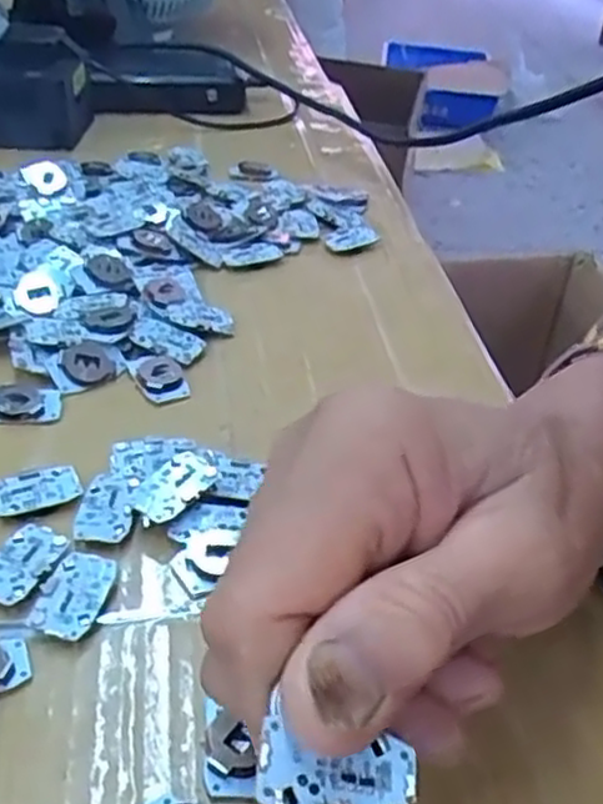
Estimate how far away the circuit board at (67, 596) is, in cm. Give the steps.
Endpoints: (94, 554), (52, 638)
Physical size ≈ 2.7 cm
Size in pixels = √((94 − 52)² + (638 − 554)²) = 94 px
Focal length ≈ 840 px
Distance = focal length × physical size ÷ size in pixels = 840 × 2.7 ÷ 94 = 24.1 cm
